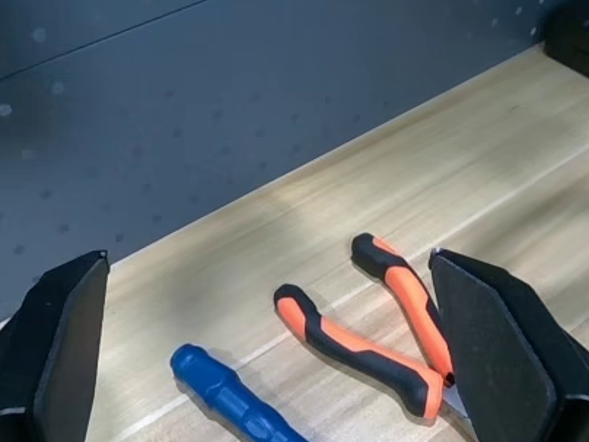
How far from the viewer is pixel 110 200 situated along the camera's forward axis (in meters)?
0.30

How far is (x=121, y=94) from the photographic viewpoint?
0.27 metres

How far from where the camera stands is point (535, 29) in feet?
1.56

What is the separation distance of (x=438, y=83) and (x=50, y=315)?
0.38 m

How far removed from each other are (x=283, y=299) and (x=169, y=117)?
0.358 feet

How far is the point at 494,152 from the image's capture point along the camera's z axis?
15.53 inches

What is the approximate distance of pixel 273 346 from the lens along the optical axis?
0.29 metres

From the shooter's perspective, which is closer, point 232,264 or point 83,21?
point 83,21

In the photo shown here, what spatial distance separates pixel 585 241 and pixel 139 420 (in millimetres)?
267

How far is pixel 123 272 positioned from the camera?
0.32m

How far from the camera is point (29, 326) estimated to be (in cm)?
9.1

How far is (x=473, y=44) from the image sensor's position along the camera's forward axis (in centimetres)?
43.0

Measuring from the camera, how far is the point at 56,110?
0.25 m

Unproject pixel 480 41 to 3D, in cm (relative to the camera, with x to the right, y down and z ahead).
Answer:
(13.3, -12.9, 43.4)

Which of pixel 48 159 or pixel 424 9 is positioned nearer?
pixel 48 159

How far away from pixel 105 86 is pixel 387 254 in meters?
0.16

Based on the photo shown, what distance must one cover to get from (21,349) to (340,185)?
29.6 cm

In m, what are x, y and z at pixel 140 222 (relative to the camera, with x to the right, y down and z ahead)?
(-0.087, 0.001, 0.319)

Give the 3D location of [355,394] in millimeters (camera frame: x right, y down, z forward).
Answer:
(28, 83, 271)

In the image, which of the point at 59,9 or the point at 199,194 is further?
the point at 199,194

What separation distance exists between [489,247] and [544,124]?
132 millimetres
